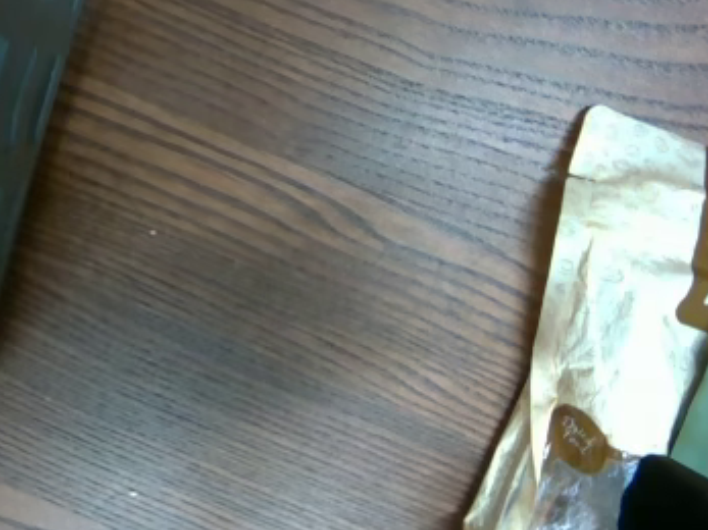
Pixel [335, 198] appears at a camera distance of twenty-four centimetres.
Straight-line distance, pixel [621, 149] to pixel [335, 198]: ten centimetres.
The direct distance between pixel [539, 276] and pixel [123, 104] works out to sixteen centimetres.
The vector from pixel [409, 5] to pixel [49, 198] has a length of fourteen centimetres.
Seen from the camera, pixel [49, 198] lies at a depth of twenty-three centimetres.
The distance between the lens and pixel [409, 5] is twenty-three centimetres.
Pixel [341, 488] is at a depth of twenty-six centimetres.
